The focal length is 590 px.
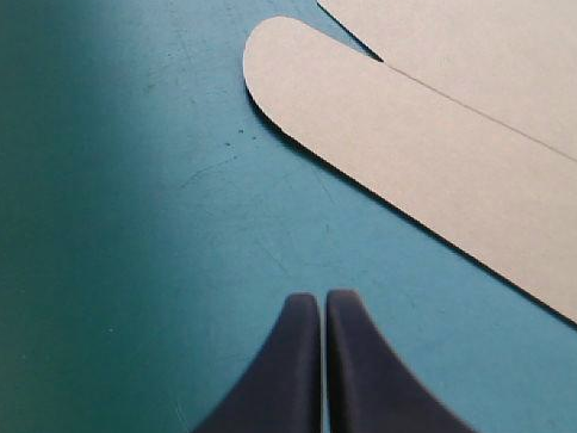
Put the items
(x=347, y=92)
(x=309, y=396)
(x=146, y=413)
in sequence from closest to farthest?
(x=309, y=396), (x=146, y=413), (x=347, y=92)

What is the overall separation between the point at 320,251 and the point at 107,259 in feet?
0.363

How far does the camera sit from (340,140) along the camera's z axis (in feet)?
1.195

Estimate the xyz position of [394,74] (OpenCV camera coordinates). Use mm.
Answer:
(73, -98, 399)

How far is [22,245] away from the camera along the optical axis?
32.4cm

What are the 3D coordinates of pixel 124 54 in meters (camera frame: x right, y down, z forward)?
(-0.118, -0.117, 0.427)

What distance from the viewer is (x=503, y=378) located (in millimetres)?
266

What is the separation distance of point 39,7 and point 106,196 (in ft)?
0.718

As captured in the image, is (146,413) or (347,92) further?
(347,92)

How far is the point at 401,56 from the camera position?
16.01 inches

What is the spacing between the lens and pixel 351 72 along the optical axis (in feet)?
1.323

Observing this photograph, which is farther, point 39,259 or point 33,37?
point 33,37

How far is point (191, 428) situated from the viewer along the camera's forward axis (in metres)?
0.259

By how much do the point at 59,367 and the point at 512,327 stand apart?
210 millimetres

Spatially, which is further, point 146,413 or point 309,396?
point 146,413

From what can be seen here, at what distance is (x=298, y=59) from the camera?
1.364 ft

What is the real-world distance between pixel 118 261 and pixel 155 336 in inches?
1.98

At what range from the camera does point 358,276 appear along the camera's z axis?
0.990 ft

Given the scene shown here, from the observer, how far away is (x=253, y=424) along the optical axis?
0.246ft

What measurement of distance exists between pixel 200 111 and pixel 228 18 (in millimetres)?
110

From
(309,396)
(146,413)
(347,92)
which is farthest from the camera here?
(347,92)

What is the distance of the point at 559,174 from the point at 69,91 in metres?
0.317

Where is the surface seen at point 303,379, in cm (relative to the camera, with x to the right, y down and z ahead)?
(0.2, 2.3, 8.6)
